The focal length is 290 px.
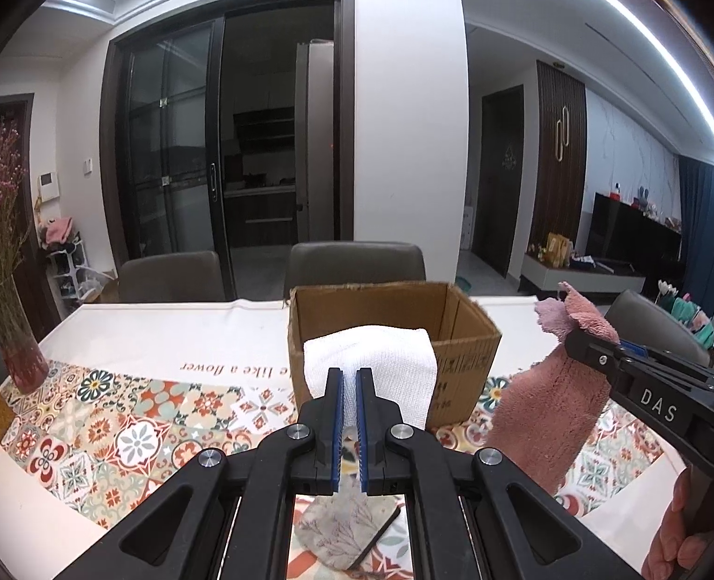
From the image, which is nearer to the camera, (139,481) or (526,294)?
(139,481)

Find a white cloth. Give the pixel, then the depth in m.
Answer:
(376, 360), 0.141 m

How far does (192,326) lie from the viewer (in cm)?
56.7

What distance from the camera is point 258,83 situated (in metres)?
2.674

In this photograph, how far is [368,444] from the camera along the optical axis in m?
0.072

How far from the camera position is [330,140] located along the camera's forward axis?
1379 mm

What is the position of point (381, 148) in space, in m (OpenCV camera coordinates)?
(0.124, -0.697, 1.290)

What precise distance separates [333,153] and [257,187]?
86.61 inches

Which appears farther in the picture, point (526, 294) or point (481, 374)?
point (526, 294)

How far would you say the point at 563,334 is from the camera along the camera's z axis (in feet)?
0.531

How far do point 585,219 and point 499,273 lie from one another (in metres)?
1.209

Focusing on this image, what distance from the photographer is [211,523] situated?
41 mm

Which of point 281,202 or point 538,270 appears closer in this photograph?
point 538,270

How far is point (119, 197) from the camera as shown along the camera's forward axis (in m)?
1.295

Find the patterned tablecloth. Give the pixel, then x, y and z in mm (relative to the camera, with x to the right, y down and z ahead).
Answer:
[119,434], at (-358, 213, 277)

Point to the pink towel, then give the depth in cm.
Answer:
[548, 415], 16.3 cm

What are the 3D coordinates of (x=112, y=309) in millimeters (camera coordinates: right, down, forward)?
(-718, 48, 616)

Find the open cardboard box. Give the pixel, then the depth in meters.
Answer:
(464, 360), 0.291 meters

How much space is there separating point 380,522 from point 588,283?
2.890 meters

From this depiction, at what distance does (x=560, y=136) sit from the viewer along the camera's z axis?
71.81 inches

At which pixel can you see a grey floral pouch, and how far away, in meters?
(343, 532), 0.208 meters

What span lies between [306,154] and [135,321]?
1287 mm
